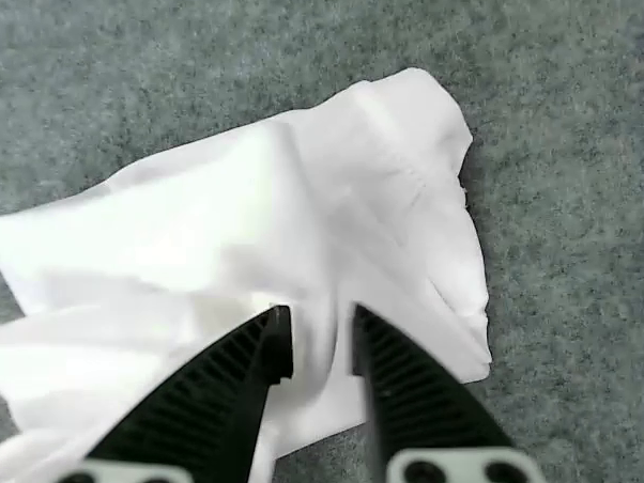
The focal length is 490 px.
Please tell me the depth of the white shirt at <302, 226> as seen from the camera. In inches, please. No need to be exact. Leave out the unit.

7

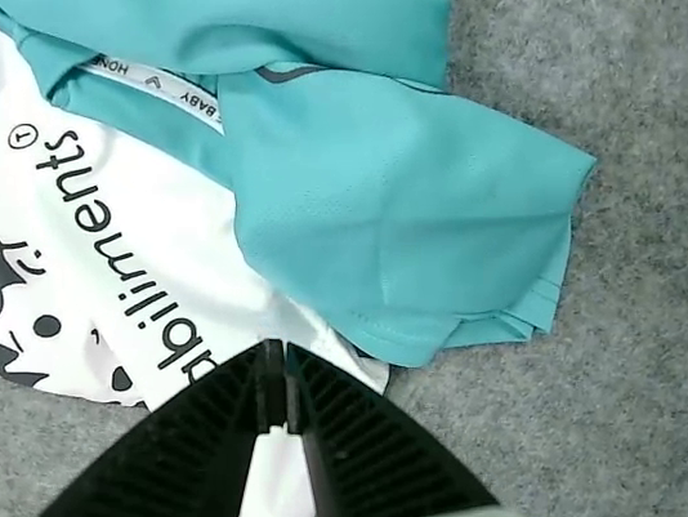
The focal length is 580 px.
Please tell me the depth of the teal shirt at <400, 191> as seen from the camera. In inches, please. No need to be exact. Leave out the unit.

7

